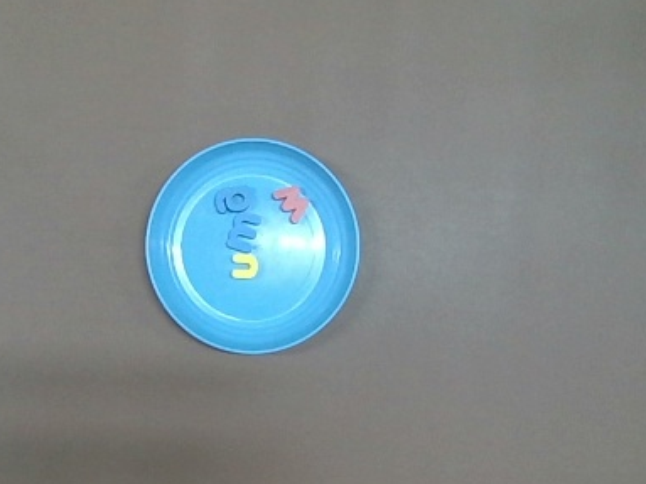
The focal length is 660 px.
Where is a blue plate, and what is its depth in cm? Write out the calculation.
Position in the image: (253, 233)
Edge pixels: (253, 139), (253, 353)
Size in pixels = 353 - 139 = 214 px
Actual size ~ 19.8 cm
Distance = focal length * actual size / size in pixels = 660 * 19.8 / 214 = 61.1 cm
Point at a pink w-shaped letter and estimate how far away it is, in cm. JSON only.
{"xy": [290, 196], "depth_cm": 61.4}
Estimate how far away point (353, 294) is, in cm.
62.4
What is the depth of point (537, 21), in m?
0.60
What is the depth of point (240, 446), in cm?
63.6
